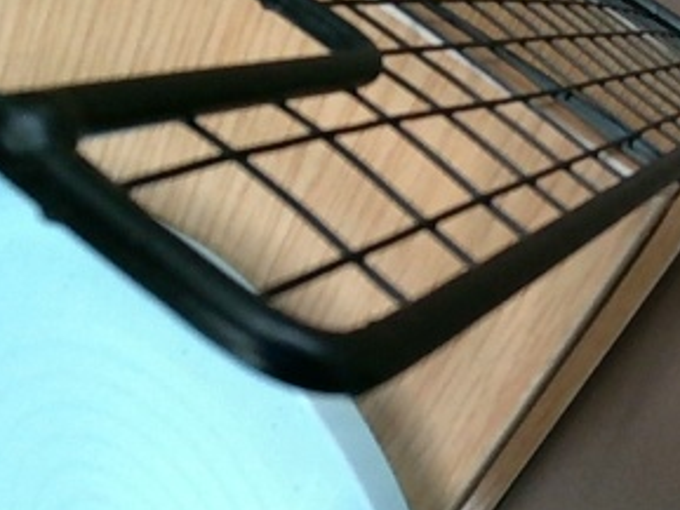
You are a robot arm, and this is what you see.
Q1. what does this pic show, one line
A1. A close-up of a black wire rack and a pale blue-green round, plate-like item on a light wood surface.

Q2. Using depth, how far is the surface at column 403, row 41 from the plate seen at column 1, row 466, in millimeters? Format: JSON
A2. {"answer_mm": 142}

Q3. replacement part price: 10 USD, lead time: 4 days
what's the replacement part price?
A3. 10 USD

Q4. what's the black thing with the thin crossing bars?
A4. A wire rack

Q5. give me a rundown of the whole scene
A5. A black wire rack with a thick frame and a thin grid fills much of the view, over a light wood-grain surface. A pale blue-green round, plate-like item with faint concentric rings is at the lower left. The wood surface's edge runs along the lower right, with a brownish-grey area beyond it.

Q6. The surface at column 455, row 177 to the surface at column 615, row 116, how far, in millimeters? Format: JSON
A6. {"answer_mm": 49}

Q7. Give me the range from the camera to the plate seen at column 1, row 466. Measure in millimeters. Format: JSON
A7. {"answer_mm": 216}

